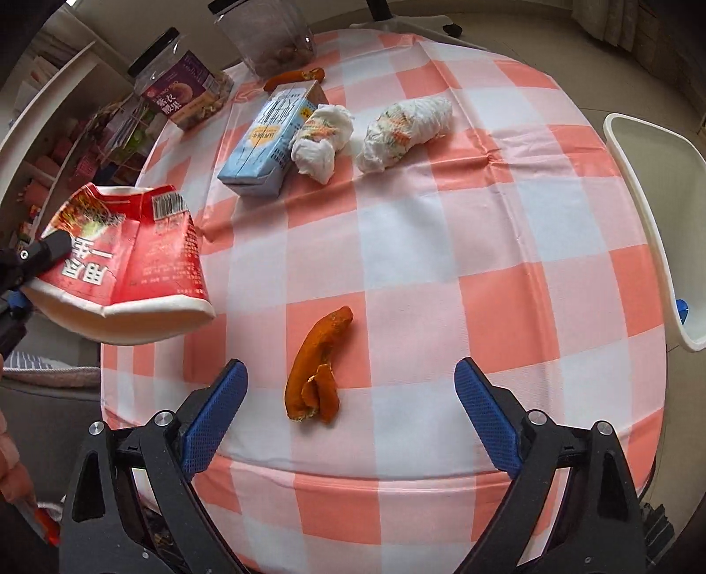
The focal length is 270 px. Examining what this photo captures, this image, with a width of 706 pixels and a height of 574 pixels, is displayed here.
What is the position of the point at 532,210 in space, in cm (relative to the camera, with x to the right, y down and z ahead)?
(11.4, -5.0, 14.0)

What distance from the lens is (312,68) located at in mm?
257

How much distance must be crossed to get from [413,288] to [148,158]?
0.55m

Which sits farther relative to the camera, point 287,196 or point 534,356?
point 287,196

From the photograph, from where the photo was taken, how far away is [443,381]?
135 mm

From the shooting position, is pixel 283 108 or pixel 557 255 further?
pixel 283 108

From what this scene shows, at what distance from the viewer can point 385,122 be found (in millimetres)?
160

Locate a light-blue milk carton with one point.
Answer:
(265, 141)

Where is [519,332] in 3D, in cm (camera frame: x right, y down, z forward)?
(9.1, 2.4, 12.8)

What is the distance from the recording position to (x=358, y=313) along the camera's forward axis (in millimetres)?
161

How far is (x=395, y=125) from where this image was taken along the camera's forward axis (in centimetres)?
15.8

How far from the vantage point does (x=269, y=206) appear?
20.6 cm

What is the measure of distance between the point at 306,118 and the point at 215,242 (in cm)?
13.4

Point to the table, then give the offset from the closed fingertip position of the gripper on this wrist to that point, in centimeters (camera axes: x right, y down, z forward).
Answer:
(486, 221), offset (8.0, -7.8, 2.0)

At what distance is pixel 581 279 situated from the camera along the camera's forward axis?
120 mm

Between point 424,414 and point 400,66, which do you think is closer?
point 424,414

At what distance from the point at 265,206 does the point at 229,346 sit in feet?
0.38

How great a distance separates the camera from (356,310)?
162mm

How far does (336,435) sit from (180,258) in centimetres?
13.5

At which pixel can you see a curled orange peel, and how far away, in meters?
(316, 375), 0.136 meters
